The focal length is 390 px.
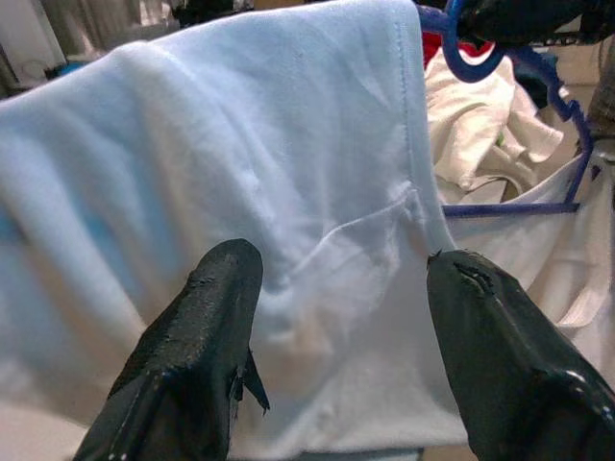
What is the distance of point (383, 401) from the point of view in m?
0.245

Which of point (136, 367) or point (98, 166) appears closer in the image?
point (136, 367)

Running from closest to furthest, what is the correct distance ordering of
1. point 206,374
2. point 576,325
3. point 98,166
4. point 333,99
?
point 206,374
point 98,166
point 333,99
point 576,325

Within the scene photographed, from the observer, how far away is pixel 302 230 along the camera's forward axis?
0.426 ft

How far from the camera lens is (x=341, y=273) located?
148 millimetres

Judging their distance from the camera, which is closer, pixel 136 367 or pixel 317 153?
pixel 136 367

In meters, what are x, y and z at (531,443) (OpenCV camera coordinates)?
(0.035, 0.033, 0.061)

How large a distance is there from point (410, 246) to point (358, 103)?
0.063 meters

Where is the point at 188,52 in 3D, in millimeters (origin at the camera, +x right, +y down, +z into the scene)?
(-32, -47, 102)

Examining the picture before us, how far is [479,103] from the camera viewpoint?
1.686 feet

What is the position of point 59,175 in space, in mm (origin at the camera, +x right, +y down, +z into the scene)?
(-62, -14, 96)

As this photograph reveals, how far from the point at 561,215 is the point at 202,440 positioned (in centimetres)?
32.2

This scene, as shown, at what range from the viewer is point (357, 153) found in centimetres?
13.9

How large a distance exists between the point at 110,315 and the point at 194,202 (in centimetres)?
4.0

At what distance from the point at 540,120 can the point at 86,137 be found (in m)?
0.601

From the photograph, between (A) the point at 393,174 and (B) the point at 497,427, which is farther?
(A) the point at 393,174

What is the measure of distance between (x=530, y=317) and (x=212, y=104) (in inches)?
3.42

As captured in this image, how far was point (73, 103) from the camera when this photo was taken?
0.306 ft

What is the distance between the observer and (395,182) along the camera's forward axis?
0.491ft

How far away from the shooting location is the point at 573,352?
0.060 m

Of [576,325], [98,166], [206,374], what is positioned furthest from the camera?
[576,325]

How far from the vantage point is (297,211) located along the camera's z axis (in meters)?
0.127

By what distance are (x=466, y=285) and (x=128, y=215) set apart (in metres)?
0.085
